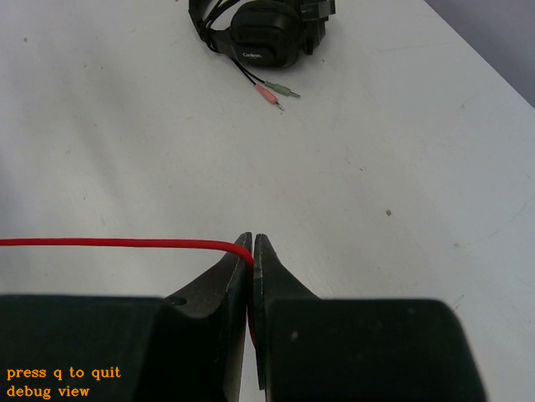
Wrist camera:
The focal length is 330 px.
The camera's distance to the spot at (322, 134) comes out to 379 mm.
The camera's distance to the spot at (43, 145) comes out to 396 mm.
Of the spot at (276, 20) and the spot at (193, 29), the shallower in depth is the spot at (276, 20).
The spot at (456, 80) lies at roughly 392 mm from the camera.
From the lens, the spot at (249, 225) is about 350 mm away.
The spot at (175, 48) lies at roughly 431 mm from the camera.
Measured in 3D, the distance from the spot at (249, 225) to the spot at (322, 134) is 135 mm.
